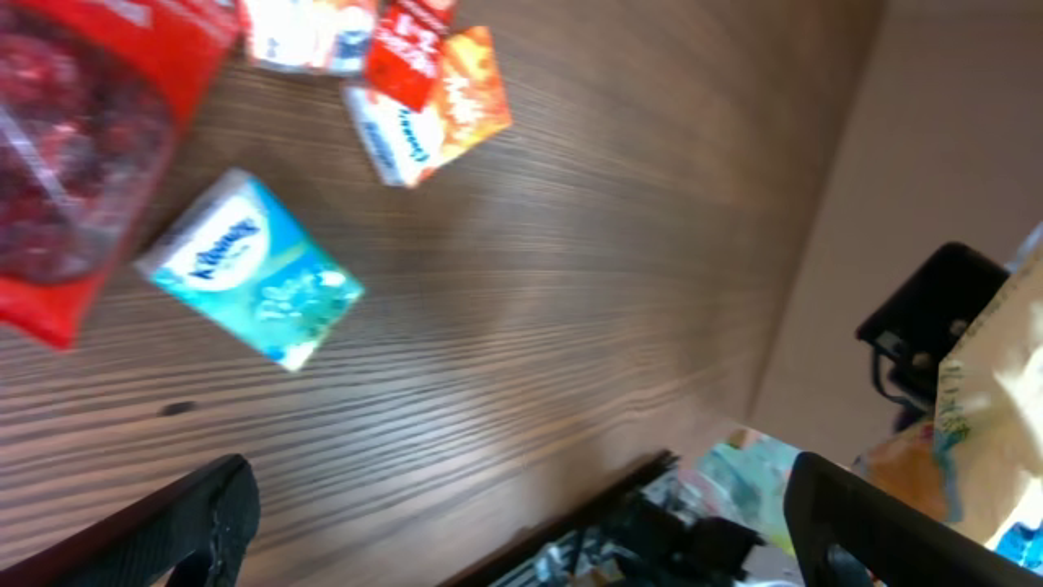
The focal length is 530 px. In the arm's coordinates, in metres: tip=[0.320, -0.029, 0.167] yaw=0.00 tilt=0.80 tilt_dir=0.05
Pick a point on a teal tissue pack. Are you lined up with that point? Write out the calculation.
Teal tissue pack: pixel (253, 268)
Spot straight below the gripper: (220, 263)
Gap right in the image ≈ 0.011 m
Gap up in the image ≈ -0.005 m
Image right, in the arm's axes = (cos(yaw), sin(yaw)) = (cos(0.00), sin(0.00)) = (1.000, 0.000)
Image up, in the arm's axes = (-sin(yaw), cos(yaw)) = (0.000, 1.000)
Move = gap right × image right + gap up × image up = 0.011 × (1.000, 0.000) + (-0.005) × (0.000, 1.000) = (0.011, -0.005) m
Goal = tip + move = (0.320, -0.029) + (0.011, -0.005) = (0.331, -0.034) m
Length of the move = √(0.011² + (-0.005)²) = 0.012 m
Lined up (within 0.02 m)? 0.012 < 0.02, so yes
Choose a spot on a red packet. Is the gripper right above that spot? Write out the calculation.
Red packet: pixel (67, 147)
Spot straight below the gripper: (220, 263)
Gap right in the image ≈ -0.035 m
Gap up in the image ≈ 0.047 m
Image right, in the arm's axes = (cos(yaw), sin(yaw)) = (cos(0.00), sin(0.00)) = (1.000, 0.000)
Image up, in the arm's axes = (-sin(yaw), cos(yaw)) = (0.000, 1.000)
Move = gap right × image right + gap up × image up = -0.035 × (1.000, 0.000) + 0.047 × (0.000, 1.000) = (-0.035, 0.047) m
Goal = tip + move = (0.320, -0.029) + (-0.035, 0.047) = (0.285, 0.018) m
Length of the move = √((-0.035)² + 0.047²) = 0.059 m
Lined up (within 0.02 m)? 0.059 ≥ 0.02, so no
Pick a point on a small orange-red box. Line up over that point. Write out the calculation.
Small orange-red box: pixel (434, 98)
Spot straight below the gripper: (220, 263)
Gap right in the image ≈ 0.100 m
Gap up in the image ≈ 0.053 m
Image right, in the arm's axes = (cos(yaw), sin(yaw)) = (cos(0.00), sin(0.00)) = (1.000, 0.000)
Image up, in the arm's axes = (-sin(yaw), cos(yaw)) = (0.000, 1.000)
Move = gap right × image right + gap up × image up = 0.100 × (1.000, 0.000) + 0.053 × (0.000, 1.000) = (0.100, 0.053) m
Goal = tip + move = (0.320, -0.029) + (0.100, 0.053) = (0.420, 0.024) m
Length of the move = √(0.100² + 0.053²) = 0.113 m
Already lined up (within 0.02 m)? 0.113 ≥ 0.02, so no
